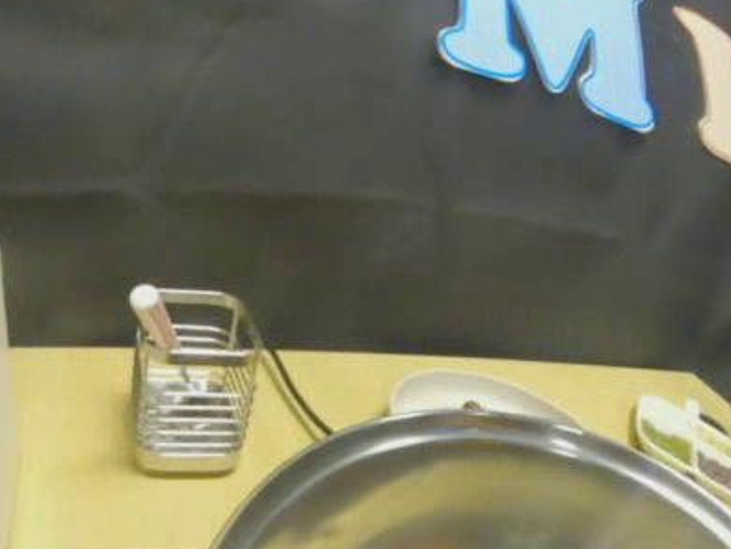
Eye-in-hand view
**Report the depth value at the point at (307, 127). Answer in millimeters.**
Close to 570 mm.

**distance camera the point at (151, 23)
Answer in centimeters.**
Depth: 46.9 cm.

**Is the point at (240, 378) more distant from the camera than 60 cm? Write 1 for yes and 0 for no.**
0

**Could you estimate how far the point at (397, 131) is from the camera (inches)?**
Looks like 24.2 in.

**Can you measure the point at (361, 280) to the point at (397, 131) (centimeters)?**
It's about 18.6 cm.

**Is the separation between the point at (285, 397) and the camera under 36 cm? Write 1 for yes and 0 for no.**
0

